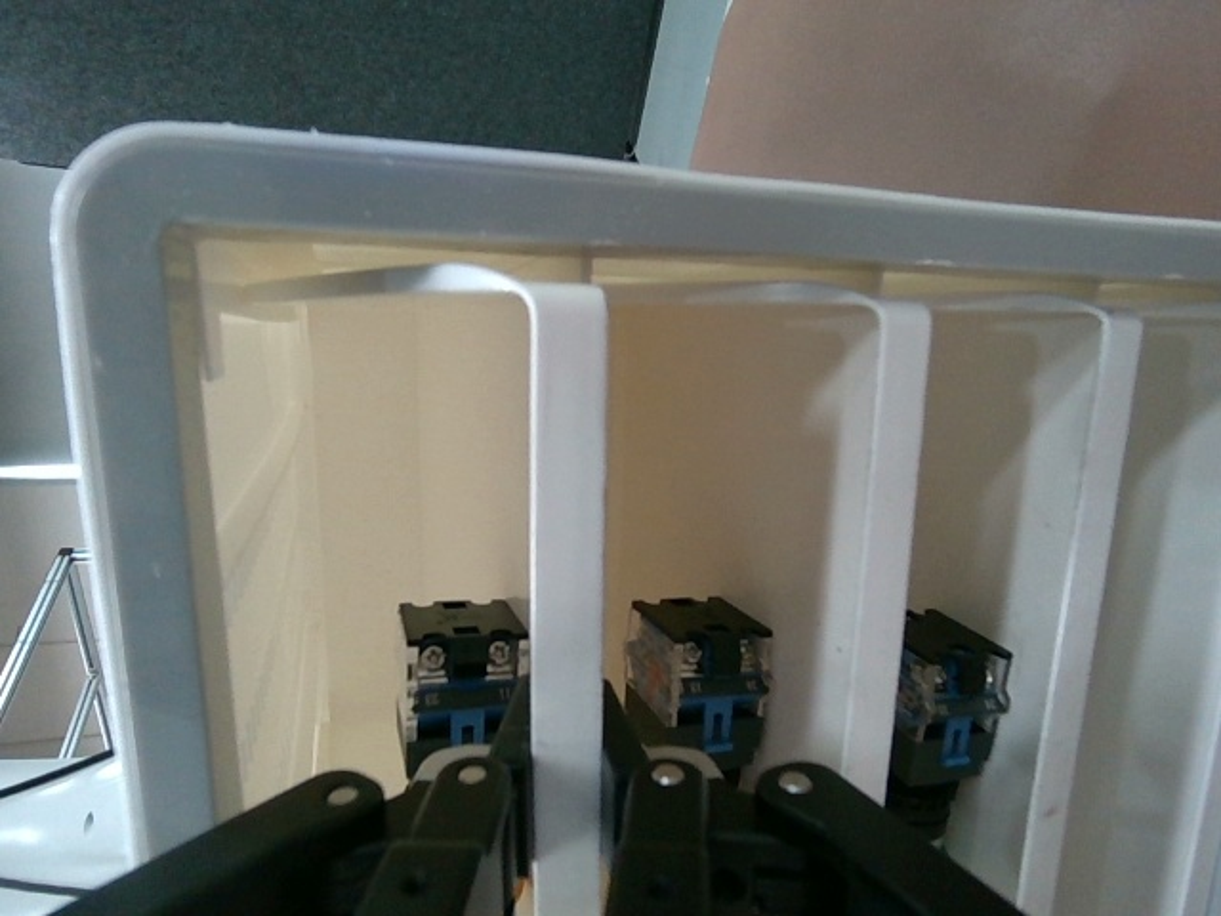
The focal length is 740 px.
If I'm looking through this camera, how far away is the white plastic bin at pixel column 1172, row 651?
22.2cm
